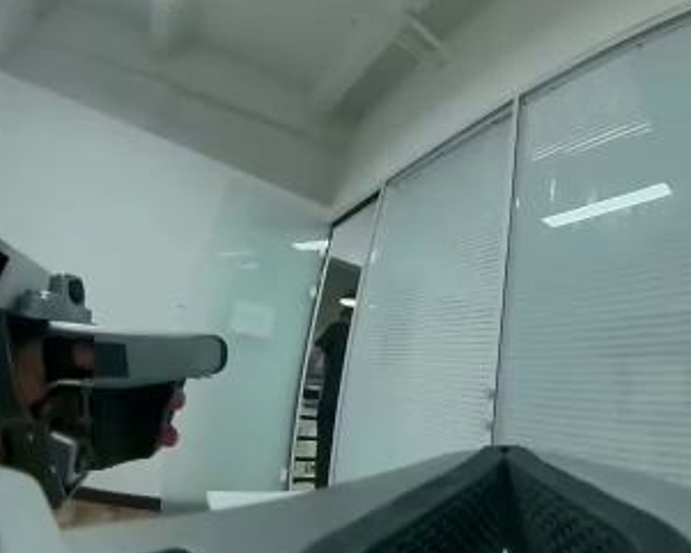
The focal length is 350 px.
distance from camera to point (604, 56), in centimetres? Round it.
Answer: 85 centimetres
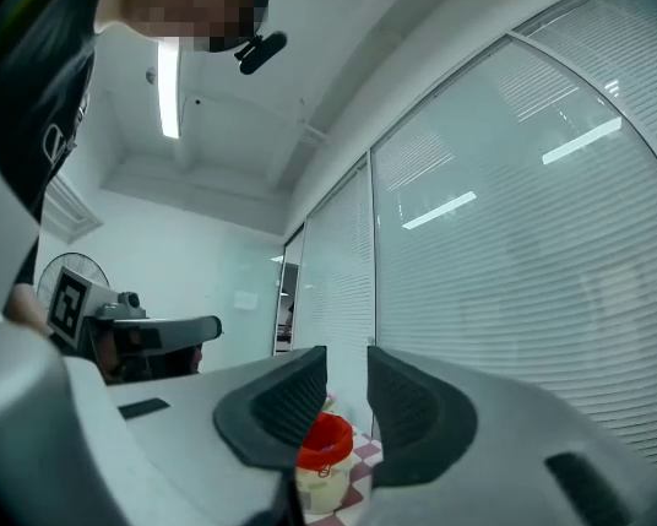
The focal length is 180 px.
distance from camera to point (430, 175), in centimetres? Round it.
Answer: 66 centimetres
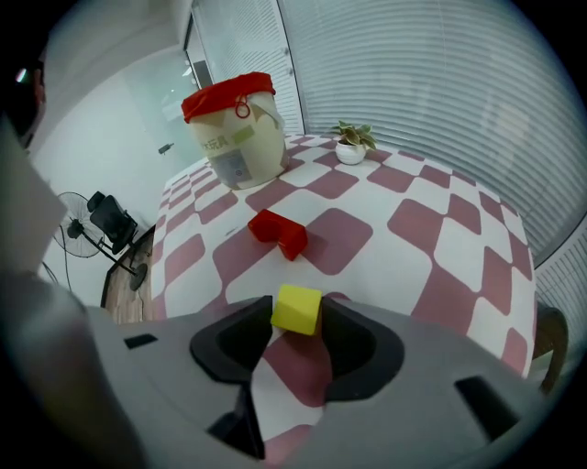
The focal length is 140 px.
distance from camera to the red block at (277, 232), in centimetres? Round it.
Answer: 16 centimetres
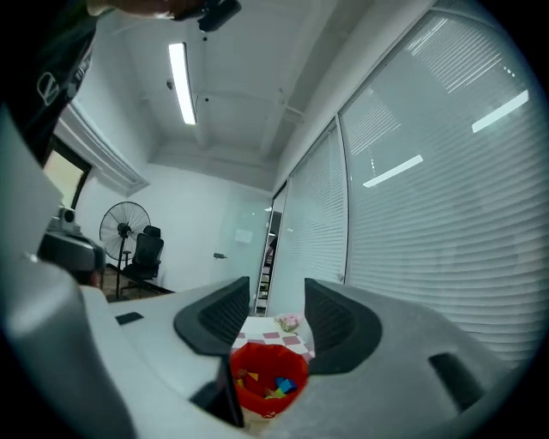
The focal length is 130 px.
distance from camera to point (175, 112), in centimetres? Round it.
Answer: 179 centimetres
